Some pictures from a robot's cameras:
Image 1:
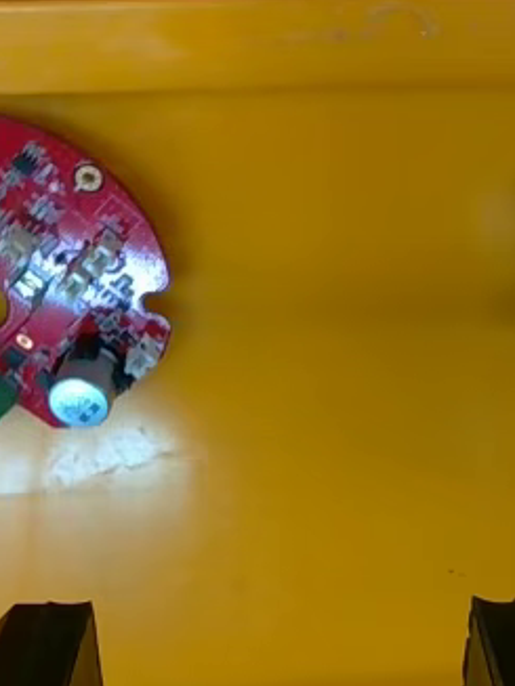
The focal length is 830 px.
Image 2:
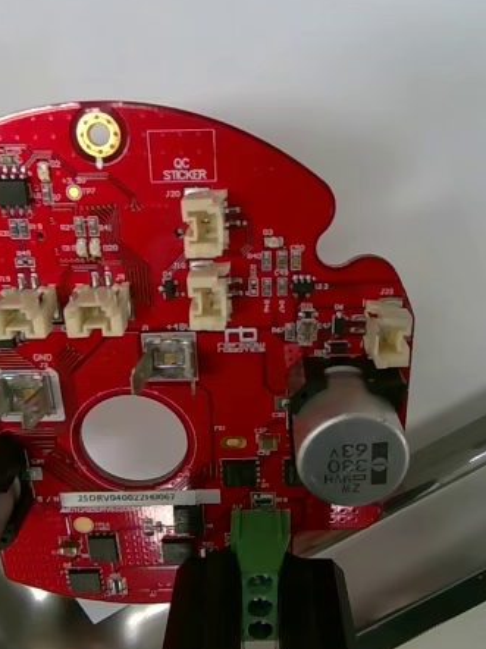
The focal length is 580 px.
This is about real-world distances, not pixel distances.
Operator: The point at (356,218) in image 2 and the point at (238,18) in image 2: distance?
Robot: 4.9 centimeters
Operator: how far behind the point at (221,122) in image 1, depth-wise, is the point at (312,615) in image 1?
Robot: 9.1 centimeters
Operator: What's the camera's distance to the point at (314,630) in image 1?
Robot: 29.7 centimeters
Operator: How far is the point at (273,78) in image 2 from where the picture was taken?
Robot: 11.9 centimeters
